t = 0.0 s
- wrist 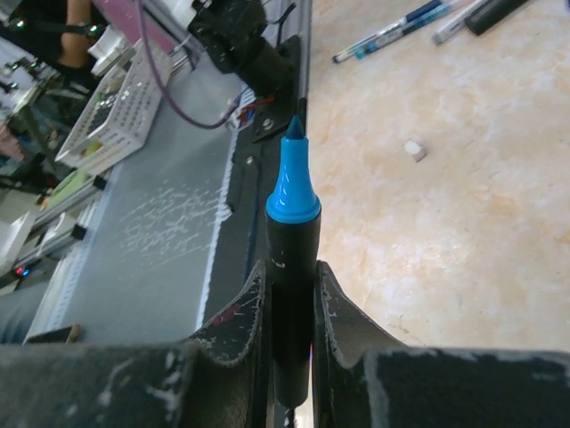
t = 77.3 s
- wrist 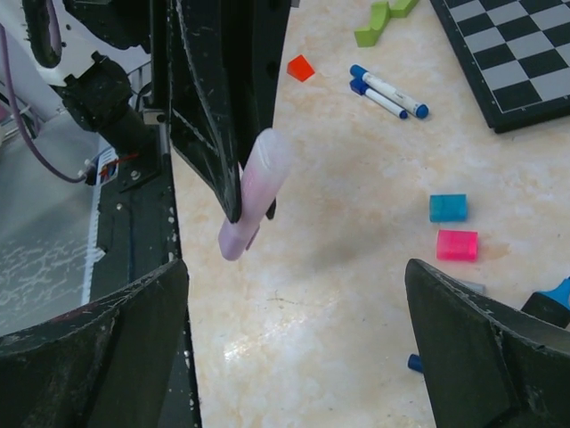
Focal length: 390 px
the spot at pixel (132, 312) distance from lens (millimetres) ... 100
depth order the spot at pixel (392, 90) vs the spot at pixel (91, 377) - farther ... spot at pixel (392, 90)
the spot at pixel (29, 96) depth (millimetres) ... 823
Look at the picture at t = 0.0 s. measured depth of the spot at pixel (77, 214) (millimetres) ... 847
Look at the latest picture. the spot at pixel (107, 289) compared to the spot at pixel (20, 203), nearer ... spot at pixel (107, 289)
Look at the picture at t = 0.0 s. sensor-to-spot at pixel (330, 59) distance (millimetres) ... 508
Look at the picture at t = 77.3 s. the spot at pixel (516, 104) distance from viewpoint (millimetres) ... 351
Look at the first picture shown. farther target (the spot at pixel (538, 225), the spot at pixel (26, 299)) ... spot at pixel (26, 299)
